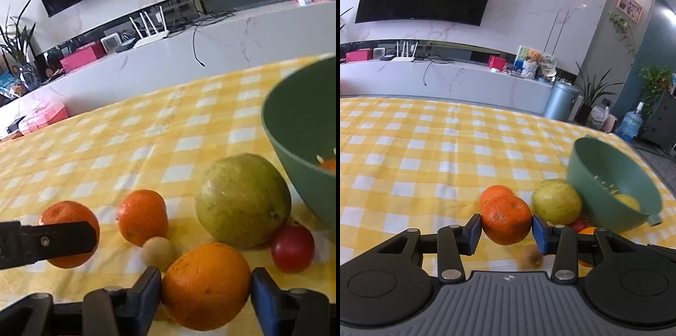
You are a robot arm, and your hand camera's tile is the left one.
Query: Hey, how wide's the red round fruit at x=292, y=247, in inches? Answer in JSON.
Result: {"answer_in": 1.1}
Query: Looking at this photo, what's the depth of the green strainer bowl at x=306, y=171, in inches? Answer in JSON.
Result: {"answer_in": 6.6}
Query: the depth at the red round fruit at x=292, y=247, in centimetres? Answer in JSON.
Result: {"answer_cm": 20.5}
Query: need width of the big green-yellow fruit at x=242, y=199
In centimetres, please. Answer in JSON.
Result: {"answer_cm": 6.2}
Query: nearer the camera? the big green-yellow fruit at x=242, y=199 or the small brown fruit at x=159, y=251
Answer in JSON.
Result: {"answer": "big green-yellow fruit"}
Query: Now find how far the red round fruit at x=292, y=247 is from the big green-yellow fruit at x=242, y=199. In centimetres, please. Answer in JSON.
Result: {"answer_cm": 4.4}
